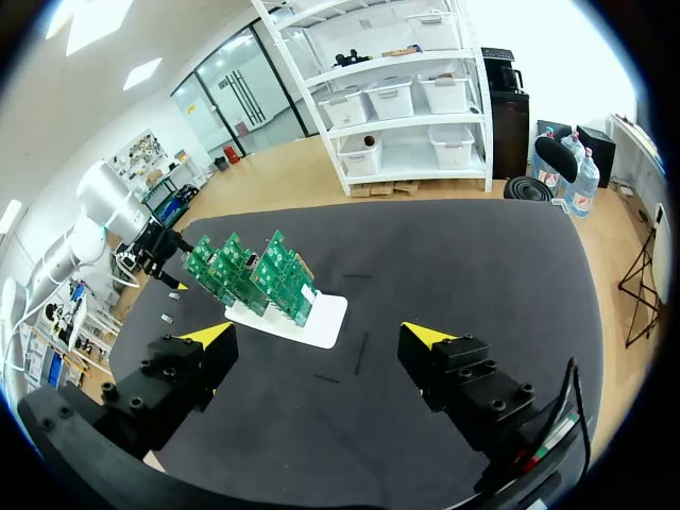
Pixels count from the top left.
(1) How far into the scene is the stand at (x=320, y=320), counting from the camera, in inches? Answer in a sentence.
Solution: Along the camera's viewing axis, the stand at (x=320, y=320) is 12.2 in out.
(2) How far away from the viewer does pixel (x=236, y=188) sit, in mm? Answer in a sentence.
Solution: Pixel (x=236, y=188) lies at roughly 2958 mm from the camera.
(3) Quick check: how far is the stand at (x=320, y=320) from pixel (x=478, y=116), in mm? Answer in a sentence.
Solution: distance from the stand at (x=320, y=320) to pixel (x=478, y=116) is roughly 1404 mm
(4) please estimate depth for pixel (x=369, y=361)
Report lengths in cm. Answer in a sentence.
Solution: Pixel (x=369, y=361) has a depth from the camera of 24.6 cm.
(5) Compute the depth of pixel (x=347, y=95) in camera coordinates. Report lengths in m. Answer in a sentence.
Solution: The estimated depth of pixel (x=347, y=95) from the camera is 1.160 m.
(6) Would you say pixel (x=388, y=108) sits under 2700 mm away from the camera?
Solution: Yep.
